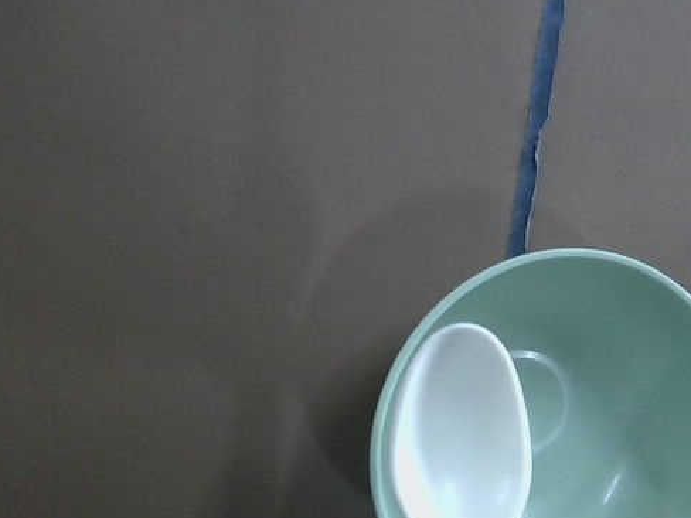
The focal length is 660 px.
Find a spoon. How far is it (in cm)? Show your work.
Position in the image: (460, 446)
Edges: (392, 476), (530, 476)
Span in the image = 530 − 392 = 138 px
Actual span ≈ 3.4 cm
Distance from the camera = focal length × actual span / span in the image = 660 × 3.4 / 138 = 16.3 cm
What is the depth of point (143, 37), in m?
0.25
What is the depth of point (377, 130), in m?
0.27
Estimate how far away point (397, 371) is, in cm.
21.4
